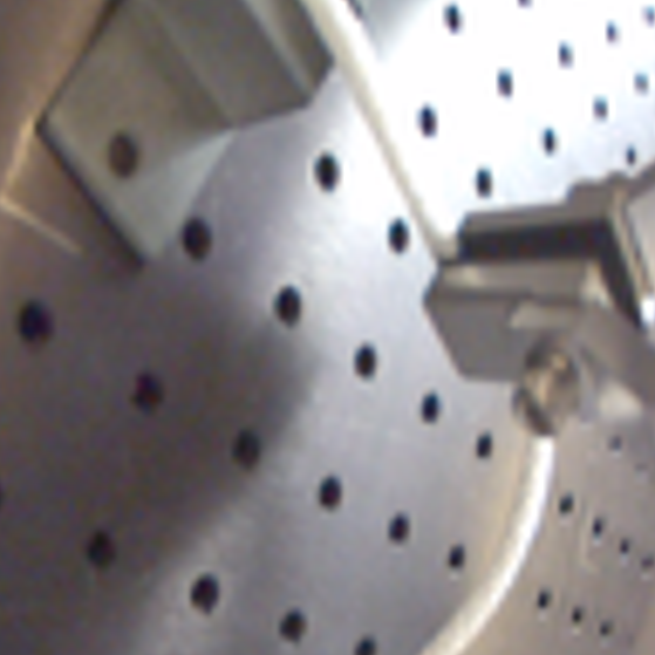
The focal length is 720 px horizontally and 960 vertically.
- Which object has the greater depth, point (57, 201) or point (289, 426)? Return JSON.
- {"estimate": "point (289, 426)"}
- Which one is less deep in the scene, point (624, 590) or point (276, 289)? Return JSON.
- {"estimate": "point (276, 289)"}
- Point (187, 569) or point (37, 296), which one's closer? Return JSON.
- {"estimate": "point (37, 296)"}
